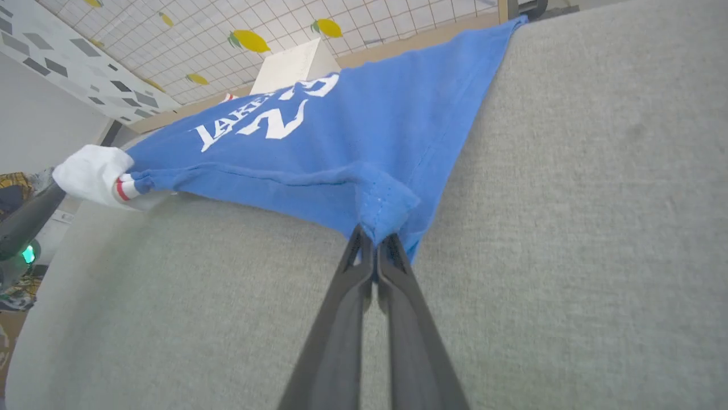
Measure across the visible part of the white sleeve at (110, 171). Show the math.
True size ~ 5.5 cm
Edge pixels: (101, 204), (118, 148)
Apparent size = sqrt((118 - 101)**2 + (204 - 148)**2) = 59 px
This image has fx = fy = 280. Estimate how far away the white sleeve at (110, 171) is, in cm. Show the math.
Distance from the camera = focal length * true size / apparent size = 280 * 5.5 / 59 = 26.1 cm
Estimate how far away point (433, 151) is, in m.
0.178
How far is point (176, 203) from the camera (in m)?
0.315
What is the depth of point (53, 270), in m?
0.435
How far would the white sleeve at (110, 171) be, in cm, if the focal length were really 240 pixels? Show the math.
Distance from the camera = focal length * true size / apparent size = 240 * 5.5 / 59 = 22.4 cm
